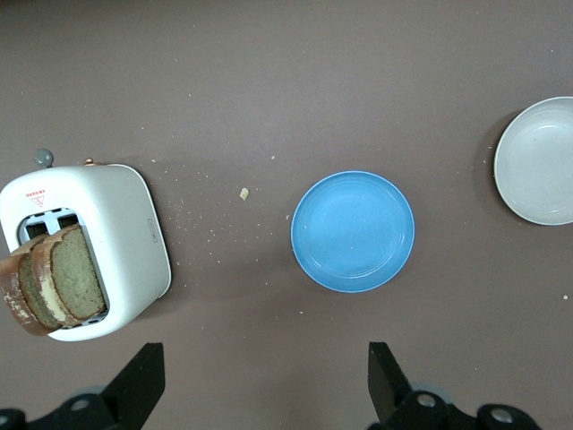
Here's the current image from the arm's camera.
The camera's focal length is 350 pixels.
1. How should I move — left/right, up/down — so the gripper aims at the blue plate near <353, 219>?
11.4 cm to the right, 2.5 cm up.
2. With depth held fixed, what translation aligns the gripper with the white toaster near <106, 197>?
22.2 cm to the left, 6.5 cm up.
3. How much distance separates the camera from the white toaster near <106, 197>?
43.7 cm.
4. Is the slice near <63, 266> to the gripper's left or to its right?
Left.
